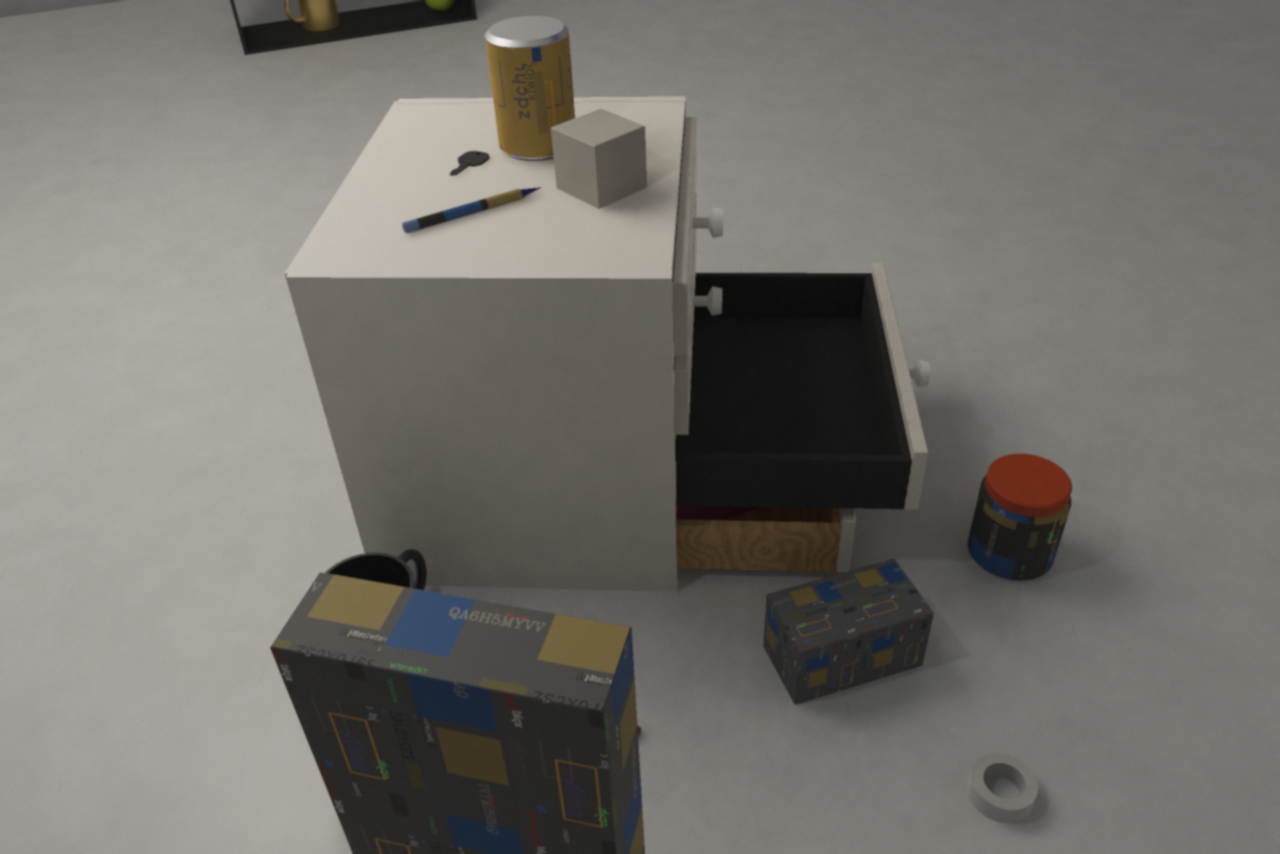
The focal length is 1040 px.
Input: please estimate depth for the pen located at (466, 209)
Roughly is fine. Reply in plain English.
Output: Looks like 87 cm.
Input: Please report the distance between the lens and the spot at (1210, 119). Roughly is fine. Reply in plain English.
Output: Somewhere near 182 cm.
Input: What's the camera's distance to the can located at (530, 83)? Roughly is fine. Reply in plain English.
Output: 91 cm, roughly.
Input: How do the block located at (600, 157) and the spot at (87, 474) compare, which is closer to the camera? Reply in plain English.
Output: The block located at (600, 157) sits closer.
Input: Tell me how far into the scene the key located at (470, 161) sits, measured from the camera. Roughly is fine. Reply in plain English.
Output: 95 cm or so.
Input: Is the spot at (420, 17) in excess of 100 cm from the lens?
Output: Yes.
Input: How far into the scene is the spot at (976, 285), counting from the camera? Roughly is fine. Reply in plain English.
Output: It's roughly 142 cm from the lens.
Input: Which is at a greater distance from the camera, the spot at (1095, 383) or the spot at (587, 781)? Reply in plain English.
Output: The spot at (1095, 383).
